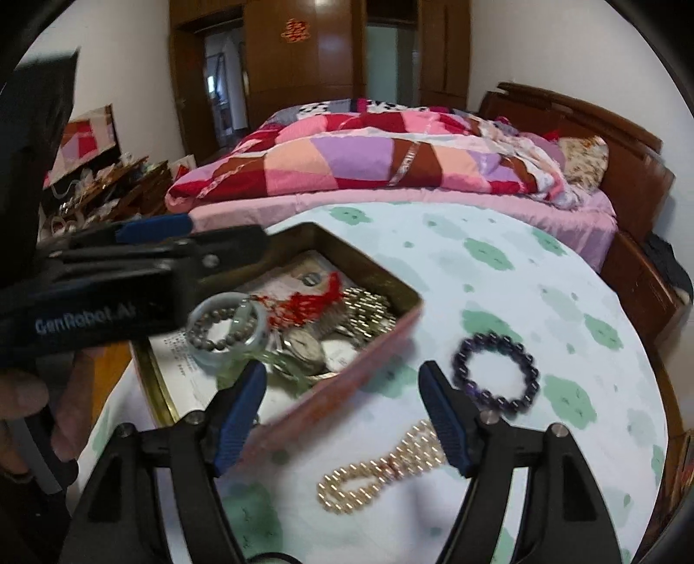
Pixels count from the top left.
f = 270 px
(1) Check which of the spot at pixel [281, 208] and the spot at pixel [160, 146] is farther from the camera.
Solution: spot at pixel [160, 146]
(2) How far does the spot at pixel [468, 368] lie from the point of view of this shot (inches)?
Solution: 7.3
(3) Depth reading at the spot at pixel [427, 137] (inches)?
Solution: 33.5
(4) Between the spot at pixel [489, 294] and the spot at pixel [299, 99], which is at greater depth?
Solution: spot at pixel [299, 99]
